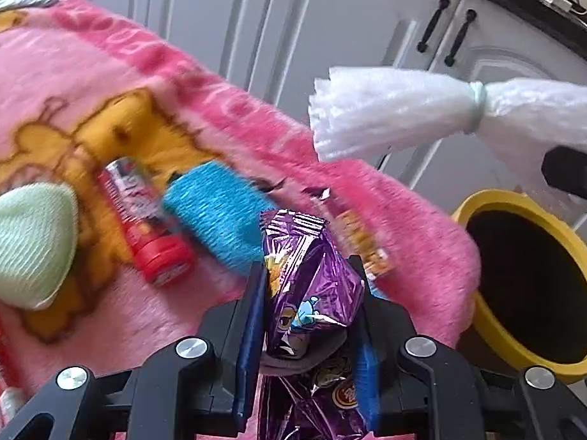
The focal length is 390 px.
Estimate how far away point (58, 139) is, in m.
0.275
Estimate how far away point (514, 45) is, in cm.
64.2
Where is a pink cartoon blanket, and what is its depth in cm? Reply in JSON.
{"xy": [68, 87], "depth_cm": 32.2}
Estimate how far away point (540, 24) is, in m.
0.583
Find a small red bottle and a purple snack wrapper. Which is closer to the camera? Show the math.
Small red bottle: at (160, 252), depth ≈ 20.7 cm
Purple snack wrapper: at (313, 283), depth ≈ 9.6 cm
Compare the depths: 9.6 < 20.7
Answer: purple snack wrapper
